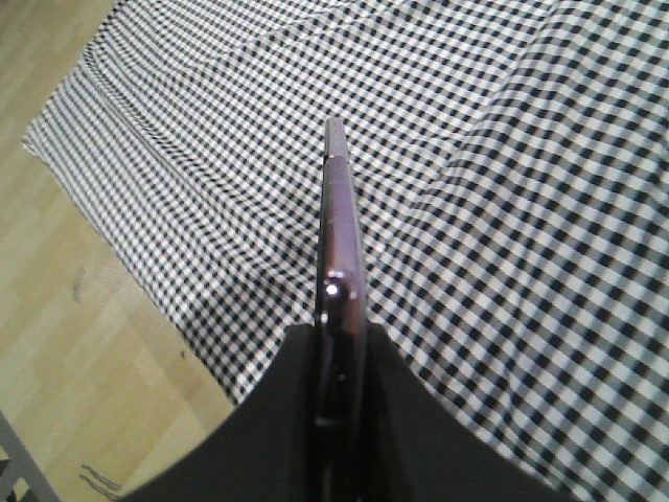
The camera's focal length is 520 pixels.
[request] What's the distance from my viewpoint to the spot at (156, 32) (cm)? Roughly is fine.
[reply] 109 cm
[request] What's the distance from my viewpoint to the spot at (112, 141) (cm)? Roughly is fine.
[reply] 102 cm
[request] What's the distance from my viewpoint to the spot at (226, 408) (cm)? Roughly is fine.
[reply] 129 cm
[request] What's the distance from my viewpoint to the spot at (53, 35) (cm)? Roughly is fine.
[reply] 257 cm
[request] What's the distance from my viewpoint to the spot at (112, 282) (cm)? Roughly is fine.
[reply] 166 cm
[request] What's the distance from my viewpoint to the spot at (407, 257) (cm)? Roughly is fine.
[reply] 54 cm
